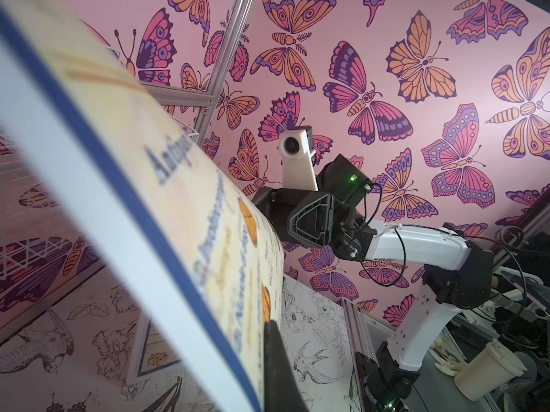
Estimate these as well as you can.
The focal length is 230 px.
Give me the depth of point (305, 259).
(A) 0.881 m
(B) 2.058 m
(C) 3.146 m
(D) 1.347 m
A
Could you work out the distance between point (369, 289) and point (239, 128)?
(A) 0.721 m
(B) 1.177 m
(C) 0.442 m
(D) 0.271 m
A
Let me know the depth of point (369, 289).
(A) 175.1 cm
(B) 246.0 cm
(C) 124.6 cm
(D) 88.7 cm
D
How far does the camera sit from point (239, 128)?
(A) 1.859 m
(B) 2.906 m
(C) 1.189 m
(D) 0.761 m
D
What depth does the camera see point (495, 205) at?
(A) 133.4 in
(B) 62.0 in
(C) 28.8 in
C
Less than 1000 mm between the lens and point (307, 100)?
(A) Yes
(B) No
A
